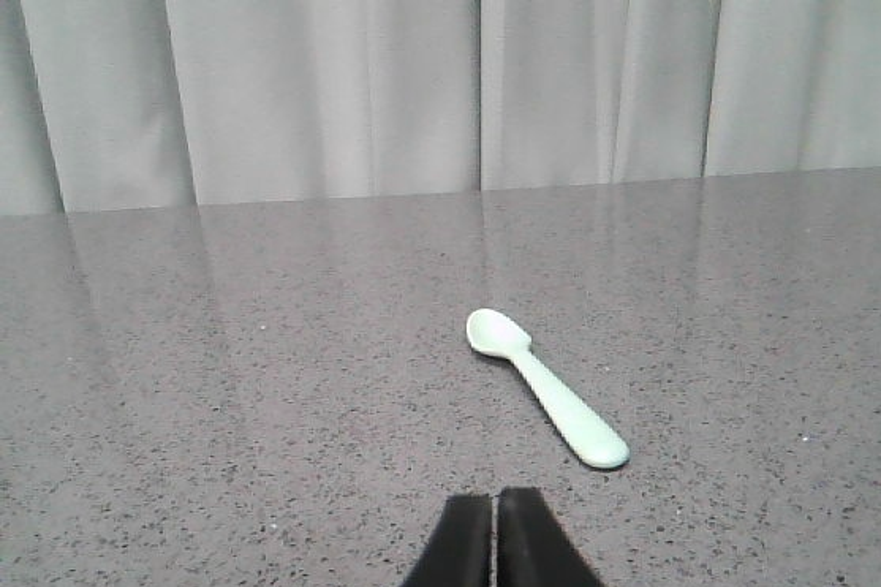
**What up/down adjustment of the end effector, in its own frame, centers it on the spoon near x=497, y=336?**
down: 8.0 centimeters

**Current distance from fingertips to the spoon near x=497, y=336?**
about 30.8 centimeters

